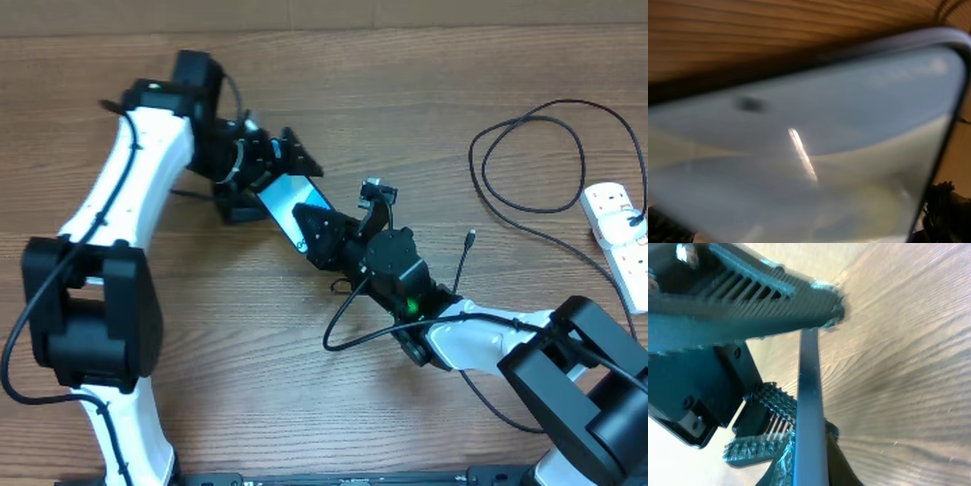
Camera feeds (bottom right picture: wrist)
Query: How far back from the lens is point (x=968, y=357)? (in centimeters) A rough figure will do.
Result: 18 cm
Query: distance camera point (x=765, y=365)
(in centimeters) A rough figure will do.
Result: 86 cm
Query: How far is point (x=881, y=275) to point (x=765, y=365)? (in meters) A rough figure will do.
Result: 0.60 m
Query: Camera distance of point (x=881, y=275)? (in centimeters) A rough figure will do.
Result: 36 cm
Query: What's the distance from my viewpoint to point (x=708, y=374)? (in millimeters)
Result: 136 mm
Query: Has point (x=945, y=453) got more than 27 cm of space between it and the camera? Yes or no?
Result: no
